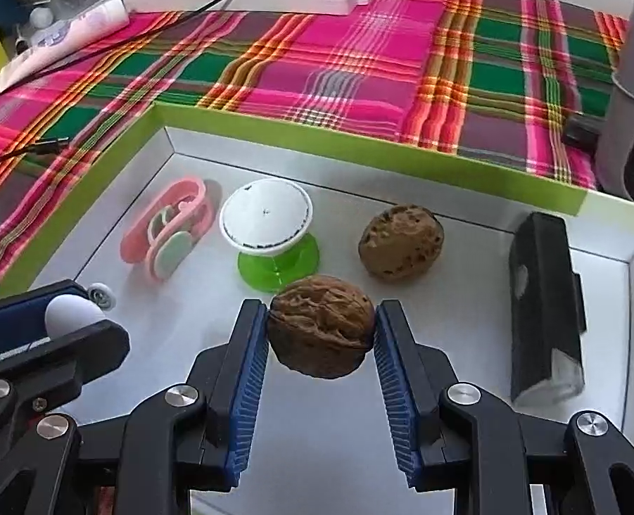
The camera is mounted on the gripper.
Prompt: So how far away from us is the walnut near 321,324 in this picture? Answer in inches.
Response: Its depth is about 4.4 in.

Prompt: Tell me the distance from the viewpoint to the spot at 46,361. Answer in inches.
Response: The spot at 46,361 sits about 4.2 in away.

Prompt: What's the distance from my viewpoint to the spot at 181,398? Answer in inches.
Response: Looks like 3.2 in.

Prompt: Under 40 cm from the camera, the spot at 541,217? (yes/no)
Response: yes

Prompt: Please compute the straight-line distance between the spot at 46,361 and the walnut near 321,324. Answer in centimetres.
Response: Somewhere around 8.0 cm.

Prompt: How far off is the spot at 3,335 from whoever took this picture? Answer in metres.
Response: About 0.117 m.

